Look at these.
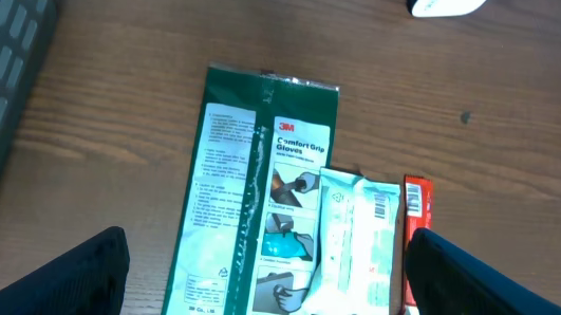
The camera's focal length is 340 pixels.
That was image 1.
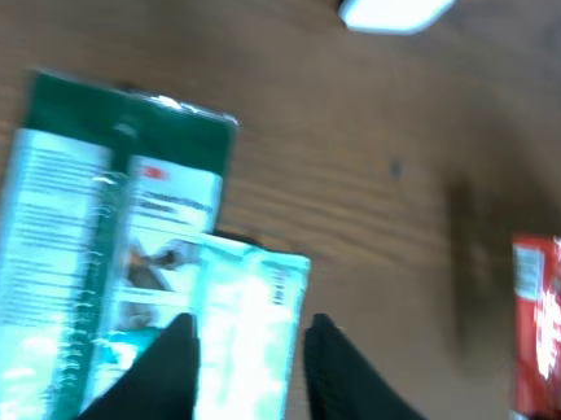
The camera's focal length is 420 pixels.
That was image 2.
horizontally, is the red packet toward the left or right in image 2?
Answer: right
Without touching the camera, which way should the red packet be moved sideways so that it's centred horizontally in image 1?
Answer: left
